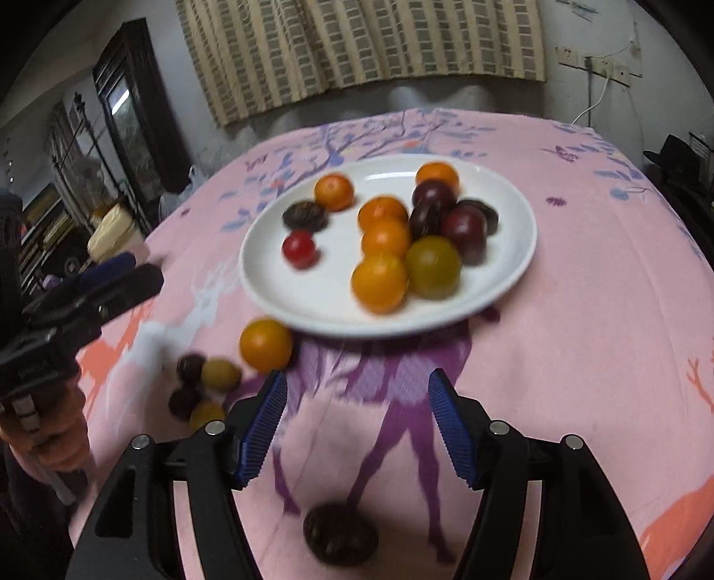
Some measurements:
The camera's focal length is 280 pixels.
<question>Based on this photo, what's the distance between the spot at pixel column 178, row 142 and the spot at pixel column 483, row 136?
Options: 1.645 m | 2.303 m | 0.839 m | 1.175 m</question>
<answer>1.645 m</answer>
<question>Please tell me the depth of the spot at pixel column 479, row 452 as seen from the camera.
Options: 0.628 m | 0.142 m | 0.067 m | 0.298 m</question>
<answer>0.067 m</answer>
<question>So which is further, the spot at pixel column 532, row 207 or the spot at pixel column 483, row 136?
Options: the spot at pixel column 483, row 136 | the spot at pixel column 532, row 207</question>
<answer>the spot at pixel column 483, row 136</answer>
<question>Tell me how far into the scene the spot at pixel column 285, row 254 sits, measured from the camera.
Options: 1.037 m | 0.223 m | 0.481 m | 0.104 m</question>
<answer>0.223 m</answer>
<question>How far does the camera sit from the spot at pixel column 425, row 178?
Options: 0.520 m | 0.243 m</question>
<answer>0.243 m</answer>
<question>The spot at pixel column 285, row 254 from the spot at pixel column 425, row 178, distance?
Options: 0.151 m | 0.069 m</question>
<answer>0.151 m</answer>
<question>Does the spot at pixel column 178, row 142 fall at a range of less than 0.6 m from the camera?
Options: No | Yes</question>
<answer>No</answer>
